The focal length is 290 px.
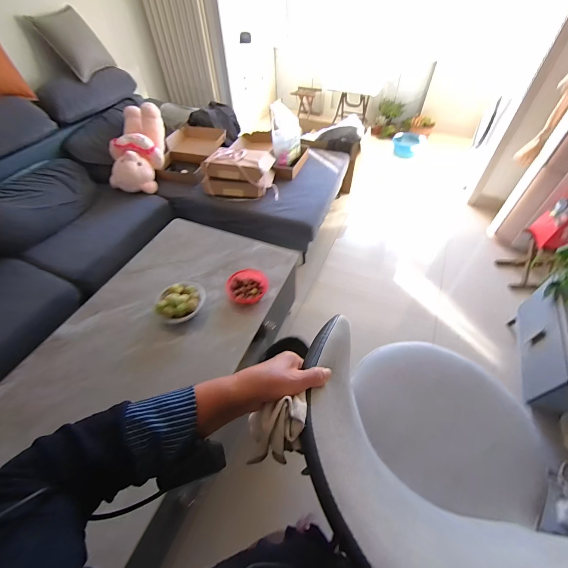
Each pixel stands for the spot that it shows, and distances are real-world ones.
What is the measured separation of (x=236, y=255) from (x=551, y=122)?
2.029 metres

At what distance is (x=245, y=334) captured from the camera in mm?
1132

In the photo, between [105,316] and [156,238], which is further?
[156,238]

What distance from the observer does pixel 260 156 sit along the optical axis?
1873 millimetres

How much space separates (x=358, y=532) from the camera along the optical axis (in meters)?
0.259

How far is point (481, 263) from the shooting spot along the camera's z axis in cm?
221.4

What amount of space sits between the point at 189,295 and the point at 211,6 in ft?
7.509

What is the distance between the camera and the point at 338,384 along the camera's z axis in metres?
0.413

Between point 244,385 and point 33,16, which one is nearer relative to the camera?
point 244,385

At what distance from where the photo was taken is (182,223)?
5.088 ft

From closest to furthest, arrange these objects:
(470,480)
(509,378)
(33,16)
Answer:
(470,480) → (509,378) → (33,16)

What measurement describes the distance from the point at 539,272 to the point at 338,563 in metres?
2.175

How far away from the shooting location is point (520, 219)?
1.921 m

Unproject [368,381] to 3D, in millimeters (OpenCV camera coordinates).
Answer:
(215, 248, 729)

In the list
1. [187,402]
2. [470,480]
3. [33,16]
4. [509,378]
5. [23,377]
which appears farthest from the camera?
[33,16]

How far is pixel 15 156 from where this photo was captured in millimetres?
1605

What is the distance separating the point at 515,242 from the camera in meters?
1.947

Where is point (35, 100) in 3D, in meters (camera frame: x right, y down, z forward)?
(-1.489, -1.102, 1.709)

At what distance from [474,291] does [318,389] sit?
90.97 inches

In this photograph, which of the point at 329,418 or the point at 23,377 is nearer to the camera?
the point at 329,418

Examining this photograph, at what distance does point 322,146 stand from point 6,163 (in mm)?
2001

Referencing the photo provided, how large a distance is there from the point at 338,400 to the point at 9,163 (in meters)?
2.136

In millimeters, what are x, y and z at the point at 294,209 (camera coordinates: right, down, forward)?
(66, -486, 1857)
